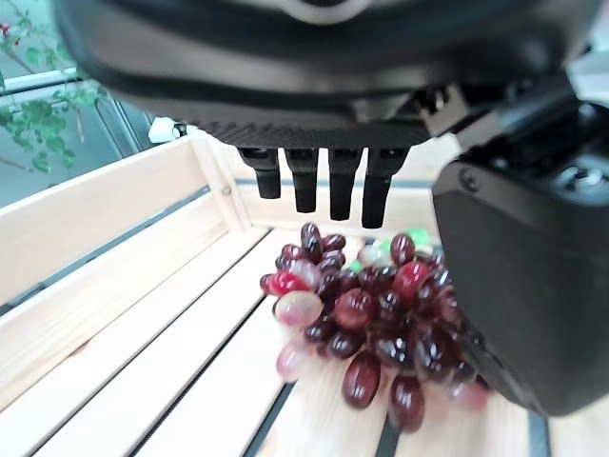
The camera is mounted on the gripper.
(1) Give me the range from the camera to the surface at 193,159. Report lengths in cm.
Solution: Close to 34.5 cm.
(2) Give me the range from the camera to the surface at 384,137. Report lengths in cm.
Solution: Close to 7.6 cm.
(3) Give me the range from the camera to the surface at 522,442. Report lengths in cm.
Solution: Close to 15.0 cm.
